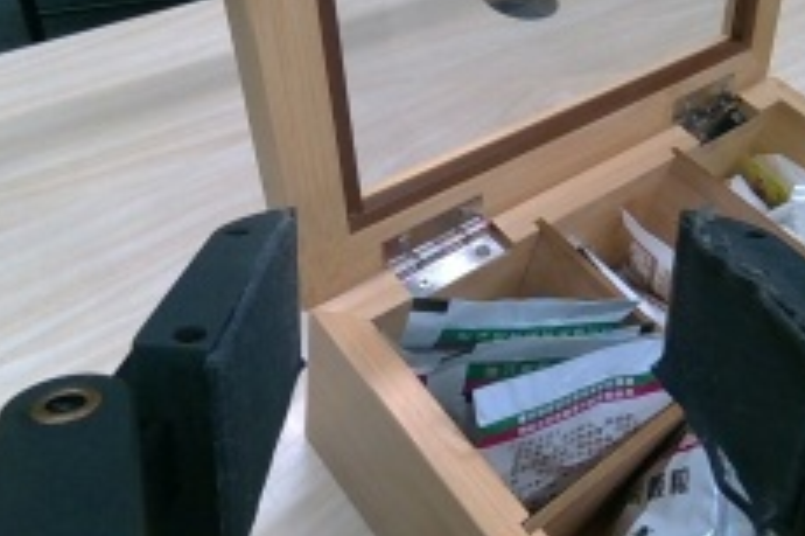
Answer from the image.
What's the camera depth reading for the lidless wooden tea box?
It's 23.1 cm away.
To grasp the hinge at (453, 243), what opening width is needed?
Roughly 1.8 cm.
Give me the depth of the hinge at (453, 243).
It's 23.3 cm away.
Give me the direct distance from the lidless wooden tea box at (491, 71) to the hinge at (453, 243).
It's about 5.3 cm.
